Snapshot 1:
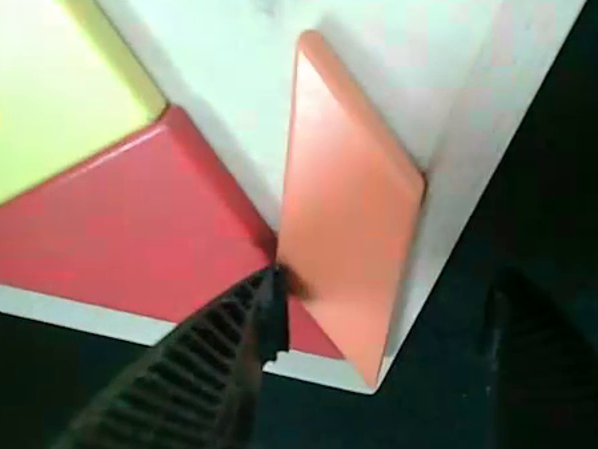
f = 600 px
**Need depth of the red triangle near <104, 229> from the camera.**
About 4.9 in.

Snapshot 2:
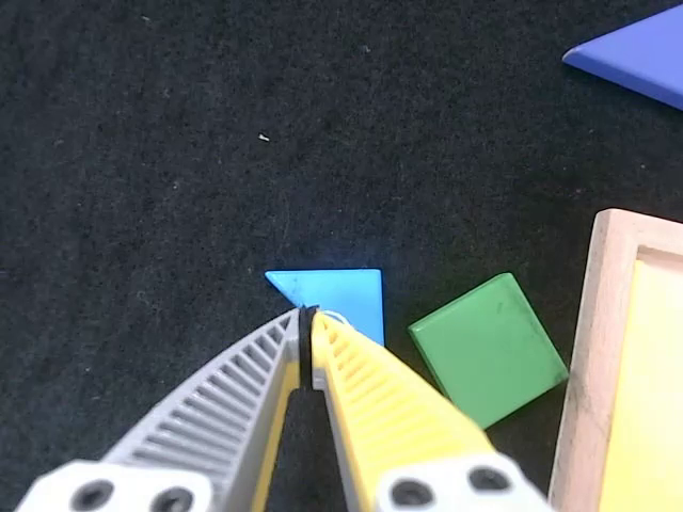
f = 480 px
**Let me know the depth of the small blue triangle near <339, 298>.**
About 5.5 in.

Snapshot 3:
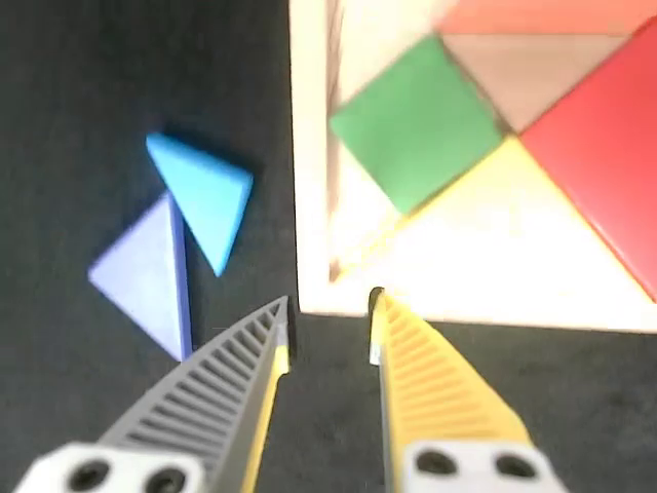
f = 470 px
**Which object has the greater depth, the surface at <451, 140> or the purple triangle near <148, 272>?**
The purple triangle near <148, 272>.

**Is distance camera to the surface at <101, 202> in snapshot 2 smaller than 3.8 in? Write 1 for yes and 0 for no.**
0

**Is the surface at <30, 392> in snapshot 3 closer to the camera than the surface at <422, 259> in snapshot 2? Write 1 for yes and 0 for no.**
0

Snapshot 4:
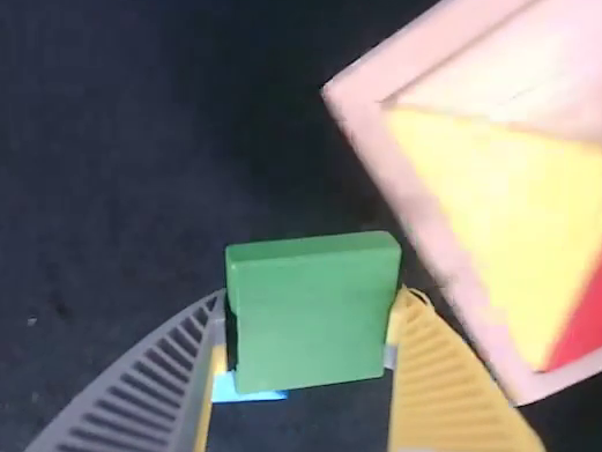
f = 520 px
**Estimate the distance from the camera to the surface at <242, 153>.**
About 5.5 in.

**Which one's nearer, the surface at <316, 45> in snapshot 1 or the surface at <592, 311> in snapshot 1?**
The surface at <316, 45> in snapshot 1.

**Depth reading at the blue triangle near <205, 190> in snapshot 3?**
About 5.7 in.

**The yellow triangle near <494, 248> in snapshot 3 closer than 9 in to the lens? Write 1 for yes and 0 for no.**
1

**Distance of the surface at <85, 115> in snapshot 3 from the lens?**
About 6.0 in.

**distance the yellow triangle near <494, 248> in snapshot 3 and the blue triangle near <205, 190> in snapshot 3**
About 3.6 in.

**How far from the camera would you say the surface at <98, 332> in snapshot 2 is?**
About 5.6 in.

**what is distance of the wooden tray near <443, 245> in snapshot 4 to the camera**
About 5.9 in.

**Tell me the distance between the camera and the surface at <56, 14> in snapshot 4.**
About 4.9 in.

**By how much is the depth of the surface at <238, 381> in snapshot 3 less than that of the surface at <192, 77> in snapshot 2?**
2.3 in.

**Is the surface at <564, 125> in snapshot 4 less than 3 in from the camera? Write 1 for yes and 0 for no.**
0

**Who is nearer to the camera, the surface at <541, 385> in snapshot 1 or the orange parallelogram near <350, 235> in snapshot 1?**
The surface at <541, 385> in snapshot 1.

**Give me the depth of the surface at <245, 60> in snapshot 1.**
About 4.2 in.

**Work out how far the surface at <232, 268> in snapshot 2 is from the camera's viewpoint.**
About 5.8 in.

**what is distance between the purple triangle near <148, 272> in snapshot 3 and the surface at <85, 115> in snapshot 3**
About 2.2 in.

